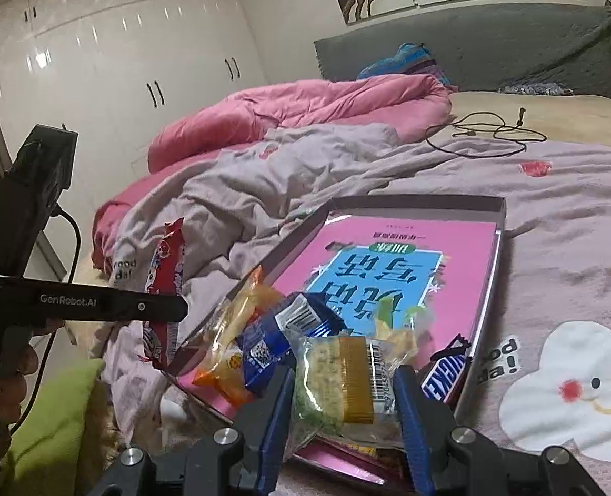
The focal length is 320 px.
Input: Which one is more in the foreground, pixel (x=595, y=459) or pixel (x=122, y=416)? Reply in plain English.
Output: Pixel (x=595, y=459), by the look of it.
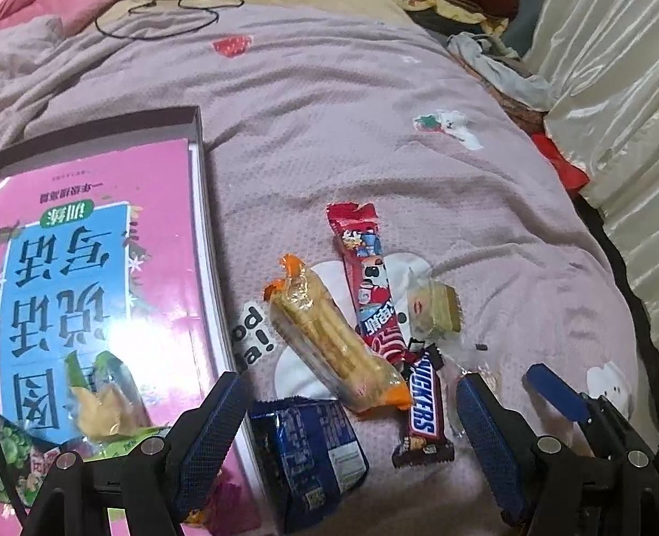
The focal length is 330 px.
Input: Which one is more in the foreground, pixel (x=254, y=426) or pixel (x=401, y=130)? Reply in plain English.
Output: Pixel (x=254, y=426), by the look of it.
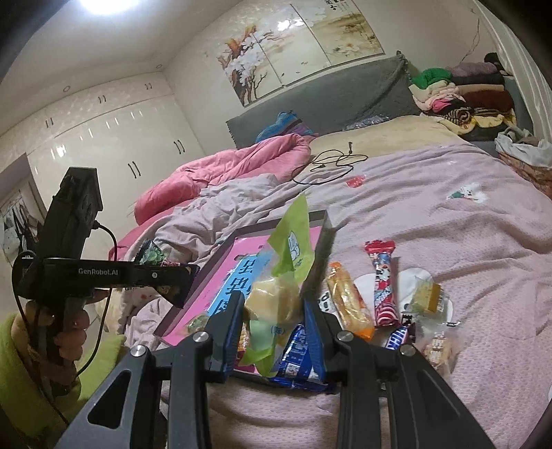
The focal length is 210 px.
Input: Which one is more in the foreground, pixel (x=202, y=87) or pixel (x=127, y=120)? Reply in plain English.
Output: Pixel (x=127, y=120), by the look of it.
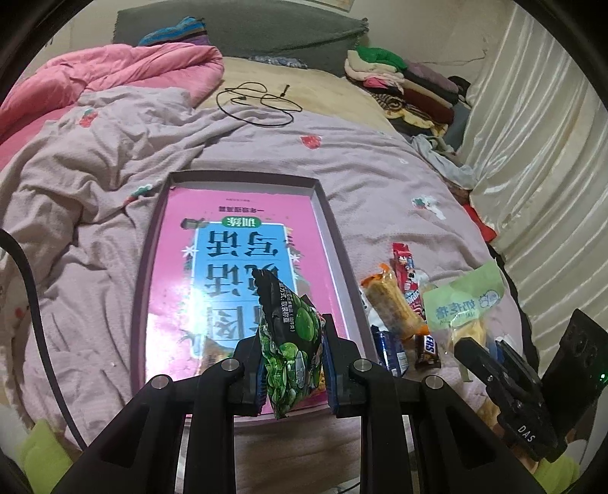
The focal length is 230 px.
Input: Which one is more in the foreground, pixel (x=255, y=389) or pixel (x=433, y=92)? Reply in plain English.
Output: Pixel (x=255, y=389), by the look of it.
